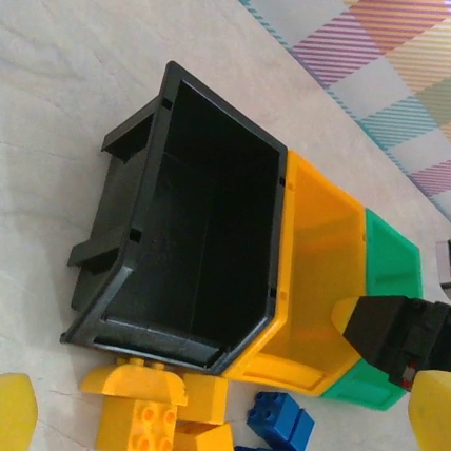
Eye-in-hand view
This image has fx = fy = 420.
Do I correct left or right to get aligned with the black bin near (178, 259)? left
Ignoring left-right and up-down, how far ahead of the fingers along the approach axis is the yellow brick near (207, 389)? 15 cm
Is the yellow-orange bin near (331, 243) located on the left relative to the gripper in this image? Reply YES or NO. NO
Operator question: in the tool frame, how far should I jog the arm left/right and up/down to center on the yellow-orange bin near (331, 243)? right 11 cm, then down 11 cm
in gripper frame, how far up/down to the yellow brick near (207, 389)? down 15 cm
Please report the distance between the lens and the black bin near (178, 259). 33 cm
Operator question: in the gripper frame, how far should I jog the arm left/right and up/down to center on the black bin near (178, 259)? left 3 cm, then down 9 cm
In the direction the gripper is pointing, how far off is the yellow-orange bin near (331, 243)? 29 cm
